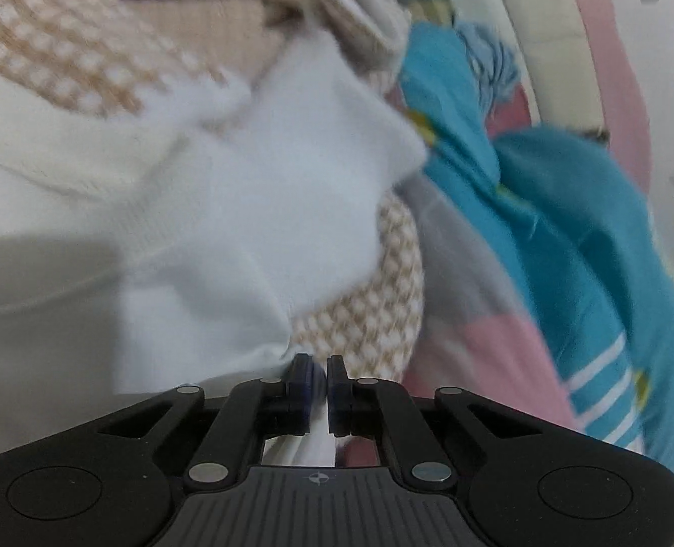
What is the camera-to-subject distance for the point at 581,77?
2.289 feet

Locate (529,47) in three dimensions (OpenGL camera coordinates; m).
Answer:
(0.452, 0.530, -0.689)

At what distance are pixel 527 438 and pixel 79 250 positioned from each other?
4.62 inches

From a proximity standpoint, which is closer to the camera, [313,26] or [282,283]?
[282,283]

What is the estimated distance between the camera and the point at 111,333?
9.0cm

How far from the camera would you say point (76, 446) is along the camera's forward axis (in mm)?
59

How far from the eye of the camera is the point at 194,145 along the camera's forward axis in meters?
0.108

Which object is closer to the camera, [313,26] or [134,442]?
[134,442]

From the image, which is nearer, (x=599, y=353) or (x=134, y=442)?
(x=134, y=442)

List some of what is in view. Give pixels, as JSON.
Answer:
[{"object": "white sweatshirt", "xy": [229, 226]}, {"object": "beige checked knit", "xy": [370, 317]}]

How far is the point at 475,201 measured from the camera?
10.56 inches

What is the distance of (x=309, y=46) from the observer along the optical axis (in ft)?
0.611

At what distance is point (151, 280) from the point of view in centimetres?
9.8

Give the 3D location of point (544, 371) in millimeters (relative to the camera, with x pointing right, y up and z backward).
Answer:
(125, -58, -200)

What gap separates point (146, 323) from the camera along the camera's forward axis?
97 millimetres

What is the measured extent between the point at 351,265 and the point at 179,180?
0.317 feet

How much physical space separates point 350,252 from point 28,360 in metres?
0.141

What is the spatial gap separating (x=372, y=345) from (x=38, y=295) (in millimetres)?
150
